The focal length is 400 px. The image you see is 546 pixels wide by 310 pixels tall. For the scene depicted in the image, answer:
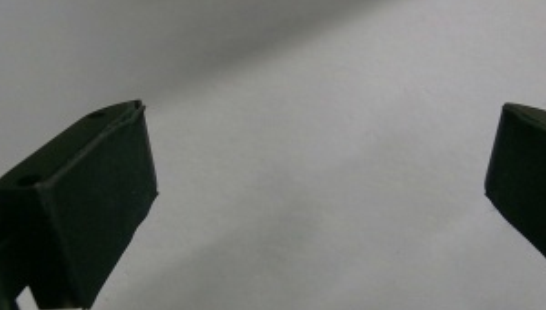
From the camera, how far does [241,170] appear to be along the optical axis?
0.155 m

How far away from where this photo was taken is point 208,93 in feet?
0.561

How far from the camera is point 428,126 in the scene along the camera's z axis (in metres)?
0.160

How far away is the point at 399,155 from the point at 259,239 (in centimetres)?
6.4

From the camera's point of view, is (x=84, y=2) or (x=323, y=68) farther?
(x=84, y=2)

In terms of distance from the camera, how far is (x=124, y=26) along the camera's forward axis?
189mm

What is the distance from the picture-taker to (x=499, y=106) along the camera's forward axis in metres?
0.163

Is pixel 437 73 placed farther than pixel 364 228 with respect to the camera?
Yes

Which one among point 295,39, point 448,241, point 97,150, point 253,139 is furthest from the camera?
point 295,39

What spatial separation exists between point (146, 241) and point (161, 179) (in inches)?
0.95

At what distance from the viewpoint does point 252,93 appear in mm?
170

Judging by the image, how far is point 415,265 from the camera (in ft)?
0.450

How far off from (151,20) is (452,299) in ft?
0.570

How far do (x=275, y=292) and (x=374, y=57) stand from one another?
0.109 metres

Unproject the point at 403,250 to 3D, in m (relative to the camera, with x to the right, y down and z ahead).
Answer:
(0.047, 0.035, 0.140)

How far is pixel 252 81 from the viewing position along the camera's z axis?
17.3 centimetres

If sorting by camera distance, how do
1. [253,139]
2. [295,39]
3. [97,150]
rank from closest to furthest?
[97,150], [253,139], [295,39]

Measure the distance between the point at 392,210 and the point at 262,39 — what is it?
9.6 cm

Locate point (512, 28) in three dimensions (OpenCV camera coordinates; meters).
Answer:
(0.113, -0.060, 0.180)

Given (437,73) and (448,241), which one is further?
(437,73)

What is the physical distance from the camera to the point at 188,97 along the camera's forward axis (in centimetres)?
17.1

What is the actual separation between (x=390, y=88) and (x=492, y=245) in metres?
0.075

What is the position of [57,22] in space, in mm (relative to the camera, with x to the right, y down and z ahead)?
(-101, -62, 192)
